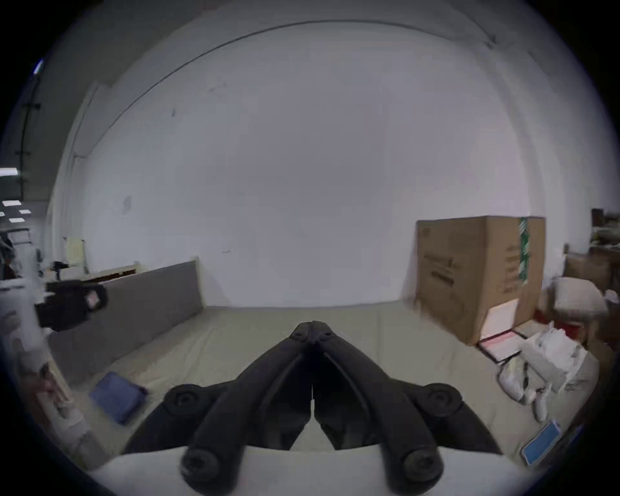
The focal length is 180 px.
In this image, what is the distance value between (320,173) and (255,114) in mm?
699

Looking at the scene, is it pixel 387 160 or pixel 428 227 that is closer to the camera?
pixel 428 227

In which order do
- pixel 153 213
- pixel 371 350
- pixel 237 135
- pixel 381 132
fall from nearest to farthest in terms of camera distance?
pixel 371 350
pixel 381 132
pixel 237 135
pixel 153 213

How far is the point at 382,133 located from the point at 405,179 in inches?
13.29

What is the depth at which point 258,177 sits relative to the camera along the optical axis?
111.6cm

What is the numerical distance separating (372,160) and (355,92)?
568mm

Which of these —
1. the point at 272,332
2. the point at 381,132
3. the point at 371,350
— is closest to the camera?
the point at 371,350

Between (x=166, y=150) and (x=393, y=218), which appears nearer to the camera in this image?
(x=393, y=218)

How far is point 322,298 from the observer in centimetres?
113.3

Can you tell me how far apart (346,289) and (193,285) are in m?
1.047

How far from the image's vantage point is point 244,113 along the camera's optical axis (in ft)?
3.561

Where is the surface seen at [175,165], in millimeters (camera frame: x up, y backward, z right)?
(712, -1189, -1154)

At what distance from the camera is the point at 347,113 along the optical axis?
3.294ft

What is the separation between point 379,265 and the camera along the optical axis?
108.1 cm

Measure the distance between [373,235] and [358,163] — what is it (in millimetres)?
455

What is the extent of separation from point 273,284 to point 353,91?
4.843 ft

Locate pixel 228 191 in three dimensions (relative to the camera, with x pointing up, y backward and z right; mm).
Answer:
(391, -1149, -559)

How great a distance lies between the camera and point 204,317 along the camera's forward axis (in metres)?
1.017

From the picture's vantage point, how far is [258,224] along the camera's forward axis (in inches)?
45.01

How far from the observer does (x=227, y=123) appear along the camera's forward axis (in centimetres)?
110.7

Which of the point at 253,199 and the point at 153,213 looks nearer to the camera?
the point at 253,199

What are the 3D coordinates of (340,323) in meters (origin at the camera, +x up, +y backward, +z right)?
(-0.388, -0.890, 0.158)

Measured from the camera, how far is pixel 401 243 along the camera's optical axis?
105.4cm
